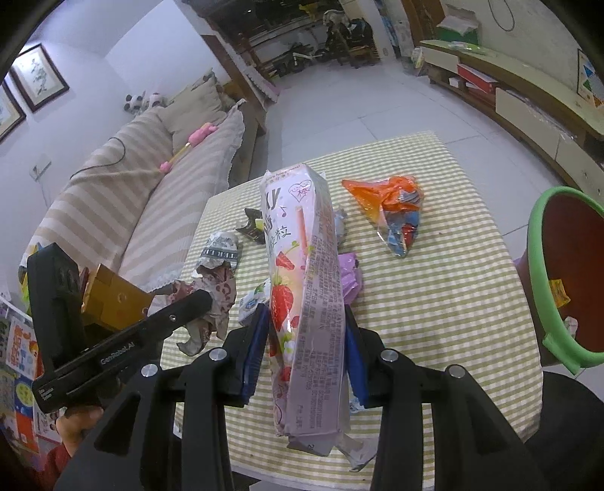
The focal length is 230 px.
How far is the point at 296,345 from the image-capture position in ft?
0.299

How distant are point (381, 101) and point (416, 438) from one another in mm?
1939

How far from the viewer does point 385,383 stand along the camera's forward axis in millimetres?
69

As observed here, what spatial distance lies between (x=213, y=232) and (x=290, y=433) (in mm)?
444

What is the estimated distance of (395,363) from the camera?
75mm

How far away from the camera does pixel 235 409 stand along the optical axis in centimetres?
24.0

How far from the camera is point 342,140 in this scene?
1293 millimetres

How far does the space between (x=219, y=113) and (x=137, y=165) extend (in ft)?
2.186

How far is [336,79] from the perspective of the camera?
84.29 inches

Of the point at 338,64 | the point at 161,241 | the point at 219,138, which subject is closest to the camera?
the point at 161,241

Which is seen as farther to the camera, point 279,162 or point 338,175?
point 279,162

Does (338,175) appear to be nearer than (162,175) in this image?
Yes

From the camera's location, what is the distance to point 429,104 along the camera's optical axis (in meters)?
1.182

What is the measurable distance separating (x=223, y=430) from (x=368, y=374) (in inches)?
2.11

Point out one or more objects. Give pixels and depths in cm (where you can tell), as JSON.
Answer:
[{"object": "Pocky bag", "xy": [302, 283], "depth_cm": 10.7}, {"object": "green-rimmed bin", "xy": [538, 272]}]

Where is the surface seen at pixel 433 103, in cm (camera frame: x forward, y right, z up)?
(117.6, 91.4, 105.2)

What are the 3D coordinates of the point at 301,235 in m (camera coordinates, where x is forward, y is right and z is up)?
(0.120, -0.001, 0.009)

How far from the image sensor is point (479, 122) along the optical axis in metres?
0.916
